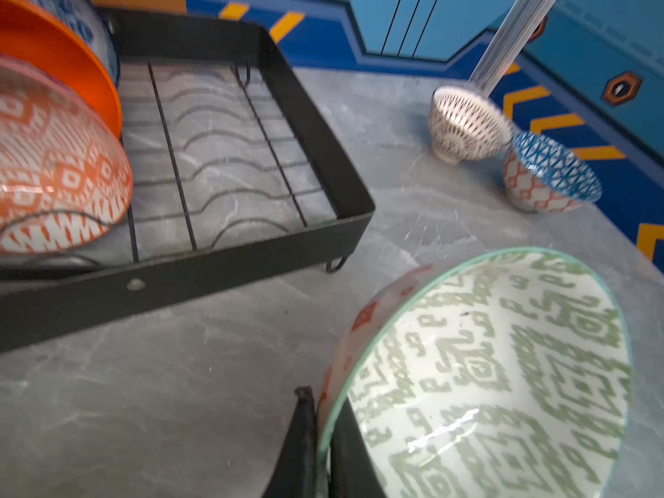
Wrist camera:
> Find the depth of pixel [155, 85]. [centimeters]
28.3 cm.
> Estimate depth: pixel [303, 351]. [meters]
Roughly 0.210 m.
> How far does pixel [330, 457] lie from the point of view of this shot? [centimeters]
About 6.7 cm.
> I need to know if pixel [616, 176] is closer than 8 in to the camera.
no
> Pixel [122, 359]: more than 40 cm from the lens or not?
no
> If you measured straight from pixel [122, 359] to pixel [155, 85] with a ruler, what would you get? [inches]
roughly 10.1 in
